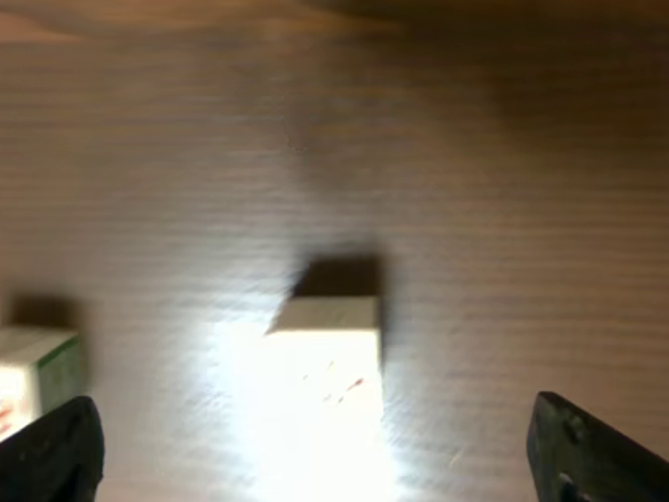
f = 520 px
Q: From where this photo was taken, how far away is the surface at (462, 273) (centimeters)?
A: 16.5
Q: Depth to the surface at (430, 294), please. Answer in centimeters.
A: 16.8
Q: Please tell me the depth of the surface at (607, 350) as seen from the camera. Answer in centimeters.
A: 16.8
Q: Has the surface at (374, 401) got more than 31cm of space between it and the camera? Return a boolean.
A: false
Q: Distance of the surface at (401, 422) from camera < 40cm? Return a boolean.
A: true
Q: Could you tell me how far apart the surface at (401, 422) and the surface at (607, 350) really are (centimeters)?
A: 6.9
